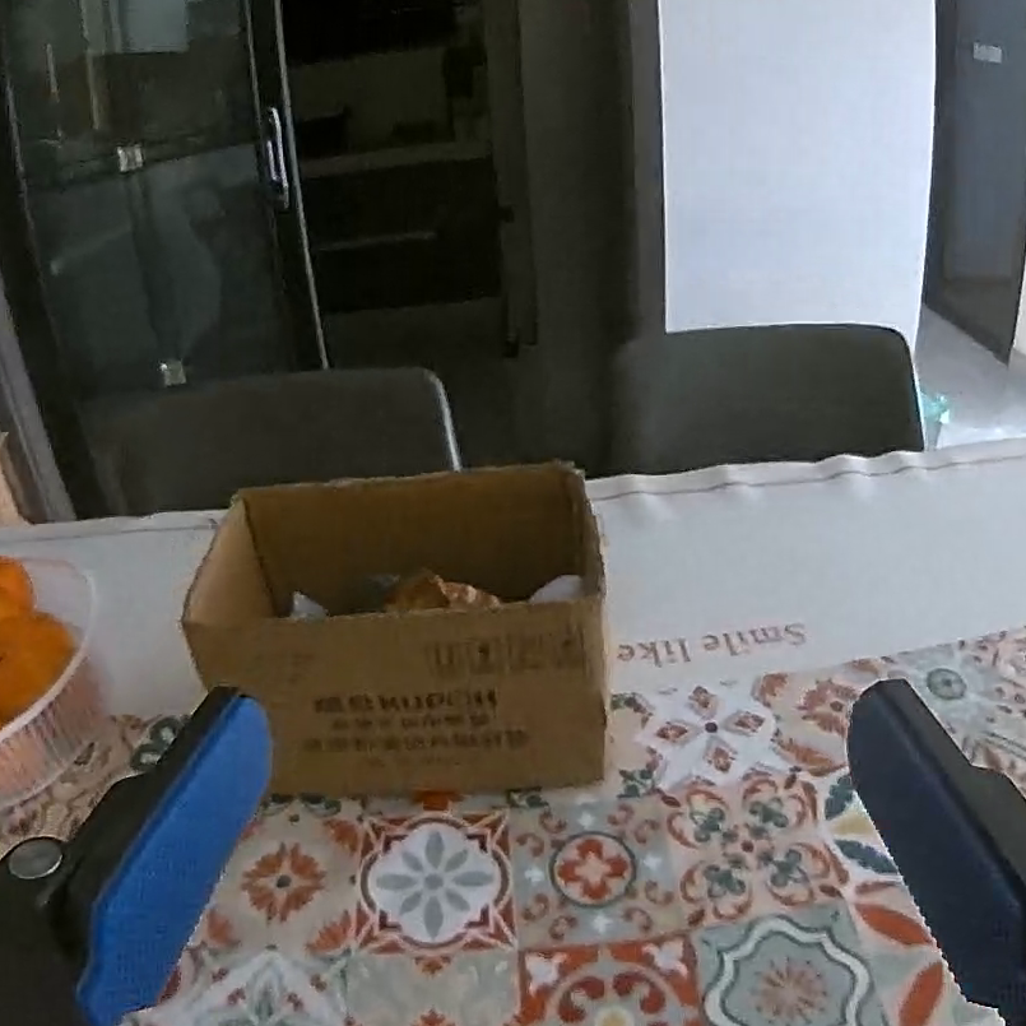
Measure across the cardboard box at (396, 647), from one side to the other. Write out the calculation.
True size ≈ 20.1 cm
Edge pixels: (385, 479), (406, 790)
Size in pixels = sqrt((406 - 385)^2 + (790 - 479)^2) = 312 px
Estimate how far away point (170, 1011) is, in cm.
31.6
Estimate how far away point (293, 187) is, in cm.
147.4
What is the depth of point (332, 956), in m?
0.36
